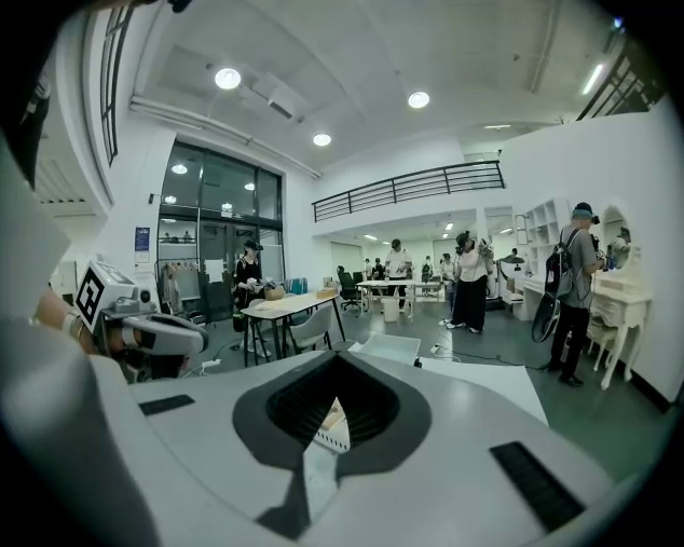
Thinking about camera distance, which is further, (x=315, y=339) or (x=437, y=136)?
(x=437, y=136)

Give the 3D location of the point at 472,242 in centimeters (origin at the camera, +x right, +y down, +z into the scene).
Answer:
(191.4, -45.2, 200.6)

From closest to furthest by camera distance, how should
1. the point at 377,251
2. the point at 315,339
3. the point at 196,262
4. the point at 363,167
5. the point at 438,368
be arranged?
the point at 438,368
the point at 315,339
the point at 196,262
the point at 363,167
the point at 377,251

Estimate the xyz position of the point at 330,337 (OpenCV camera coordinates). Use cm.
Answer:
(-18.8, 106.6, 261.7)

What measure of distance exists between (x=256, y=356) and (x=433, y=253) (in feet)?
26.26

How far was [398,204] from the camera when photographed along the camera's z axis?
172.24 inches

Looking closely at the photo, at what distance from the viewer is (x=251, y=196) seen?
173.22 inches

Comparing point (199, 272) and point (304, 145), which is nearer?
point (199, 272)

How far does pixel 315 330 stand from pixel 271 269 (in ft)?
13.53

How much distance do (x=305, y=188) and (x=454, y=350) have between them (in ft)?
21.59

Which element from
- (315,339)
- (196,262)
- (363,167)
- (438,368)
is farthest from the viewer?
(363,167)

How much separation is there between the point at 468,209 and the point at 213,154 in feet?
23.25

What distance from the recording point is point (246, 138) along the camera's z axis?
132.63 inches

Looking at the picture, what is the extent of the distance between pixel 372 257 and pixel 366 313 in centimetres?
480.0

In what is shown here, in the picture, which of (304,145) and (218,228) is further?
(304,145)

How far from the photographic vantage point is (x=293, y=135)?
4.33 metres

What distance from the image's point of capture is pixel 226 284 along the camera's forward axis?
365.4 cm

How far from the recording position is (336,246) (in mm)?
7289

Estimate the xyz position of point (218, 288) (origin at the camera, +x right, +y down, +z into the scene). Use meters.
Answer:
(-3.084, 0.391, 3.484)

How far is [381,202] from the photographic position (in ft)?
15.65

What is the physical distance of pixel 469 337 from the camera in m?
1.95

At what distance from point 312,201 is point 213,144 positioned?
3.95 meters

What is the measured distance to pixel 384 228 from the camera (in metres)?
5.33
